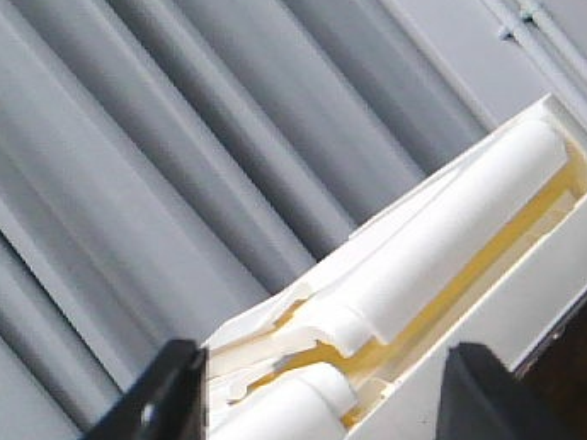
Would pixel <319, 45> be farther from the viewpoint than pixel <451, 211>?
Yes.
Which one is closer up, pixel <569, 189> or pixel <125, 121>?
Pixel <569, 189>.
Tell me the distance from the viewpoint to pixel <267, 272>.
89.2 centimeters.
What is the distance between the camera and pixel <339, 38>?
103.2 centimeters.
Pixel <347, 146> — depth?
99.1 centimeters.
